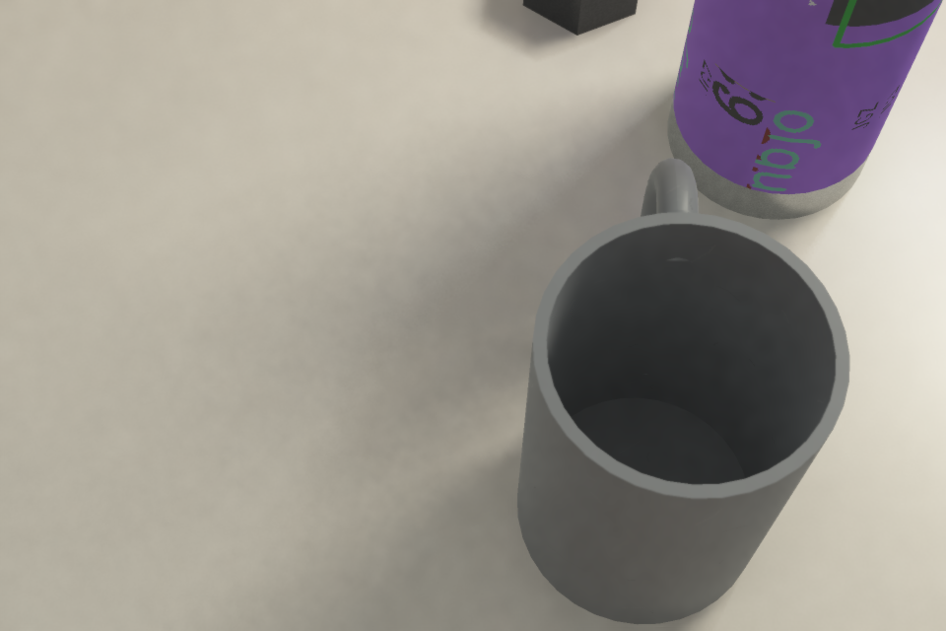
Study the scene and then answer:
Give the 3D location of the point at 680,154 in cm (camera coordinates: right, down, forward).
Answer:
(6.6, -5.1, 43.0)

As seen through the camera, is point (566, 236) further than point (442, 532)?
Yes

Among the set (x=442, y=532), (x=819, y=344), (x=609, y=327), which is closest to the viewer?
(x=819, y=344)

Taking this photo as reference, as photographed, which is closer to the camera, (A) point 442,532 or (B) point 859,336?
(A) point 442,532

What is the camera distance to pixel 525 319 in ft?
1.347

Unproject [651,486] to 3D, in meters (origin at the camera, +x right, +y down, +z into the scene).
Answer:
(0.037, 0.035, 0.279)

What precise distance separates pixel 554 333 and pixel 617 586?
0.230 feet

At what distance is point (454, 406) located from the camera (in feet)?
1.305

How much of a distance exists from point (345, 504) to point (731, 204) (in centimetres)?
15.2

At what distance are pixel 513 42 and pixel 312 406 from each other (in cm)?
14.6

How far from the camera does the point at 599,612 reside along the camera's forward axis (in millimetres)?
367

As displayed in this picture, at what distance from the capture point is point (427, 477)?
15.27 inches

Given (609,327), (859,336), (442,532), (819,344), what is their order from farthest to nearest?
(859,336) → (442,532) → (609,327) → (819,344)

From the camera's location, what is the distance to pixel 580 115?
0.445m

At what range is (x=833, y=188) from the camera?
16.46 inches

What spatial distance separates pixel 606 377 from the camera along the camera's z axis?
37.8 cm

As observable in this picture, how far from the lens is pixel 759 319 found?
12.94 inches

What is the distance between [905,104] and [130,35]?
25.9cm

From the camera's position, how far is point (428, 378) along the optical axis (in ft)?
1.319

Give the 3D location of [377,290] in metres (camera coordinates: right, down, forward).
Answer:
(-0.029, -0.008, 0.415)

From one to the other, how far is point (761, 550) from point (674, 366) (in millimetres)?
58

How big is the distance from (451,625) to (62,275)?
0.161 metres
